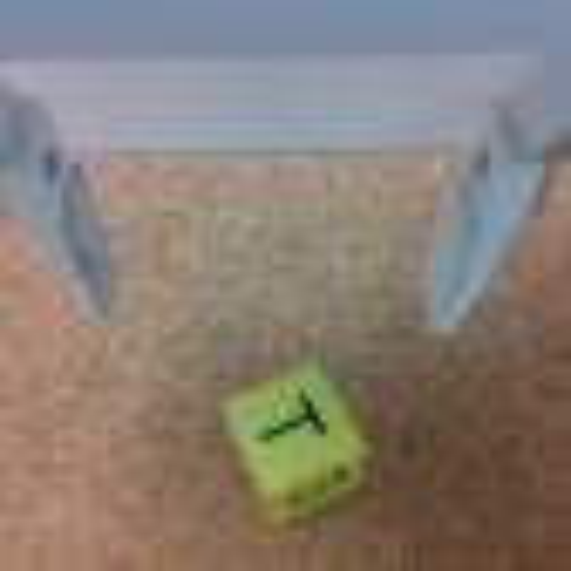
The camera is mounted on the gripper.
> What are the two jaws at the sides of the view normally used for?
Gripping and picking up objects
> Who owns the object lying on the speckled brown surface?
Can't tell from the photo
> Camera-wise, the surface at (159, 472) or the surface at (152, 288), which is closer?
the surface at (159, 472)
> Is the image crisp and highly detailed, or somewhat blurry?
Somewhat blurry
